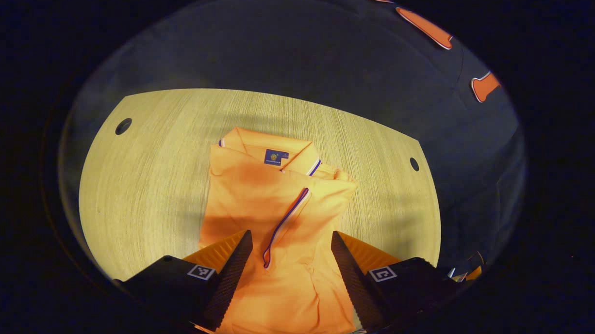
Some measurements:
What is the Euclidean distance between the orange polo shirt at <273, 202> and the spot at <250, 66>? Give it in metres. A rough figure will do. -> 0.33 m.
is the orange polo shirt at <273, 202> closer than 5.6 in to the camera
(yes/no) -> No.
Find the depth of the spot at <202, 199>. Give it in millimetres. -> 214 mm.
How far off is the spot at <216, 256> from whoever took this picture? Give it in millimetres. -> 87 mm.
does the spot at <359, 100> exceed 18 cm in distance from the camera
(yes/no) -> Yes.
